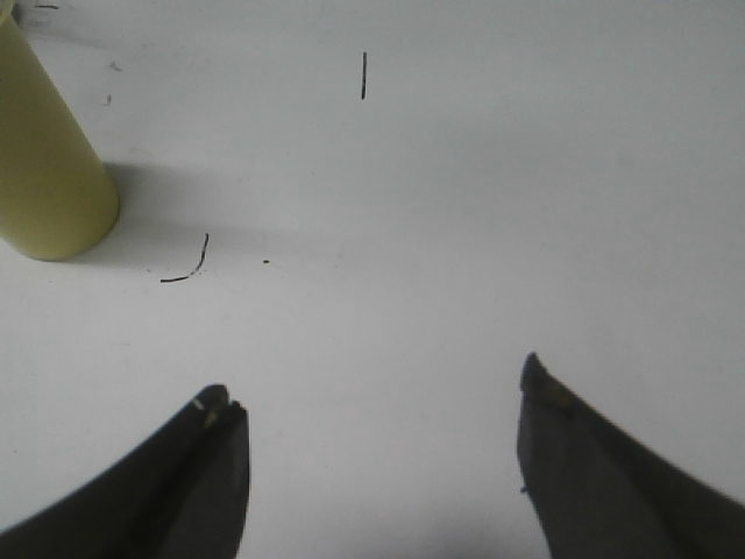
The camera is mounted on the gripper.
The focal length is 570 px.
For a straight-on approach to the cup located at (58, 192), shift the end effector 14.7 centimeters left and 0.9 centimeters up.
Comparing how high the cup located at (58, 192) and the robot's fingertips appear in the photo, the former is higher.
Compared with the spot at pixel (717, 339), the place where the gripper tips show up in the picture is lower.
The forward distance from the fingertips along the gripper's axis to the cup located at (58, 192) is 16.2 centimeters.
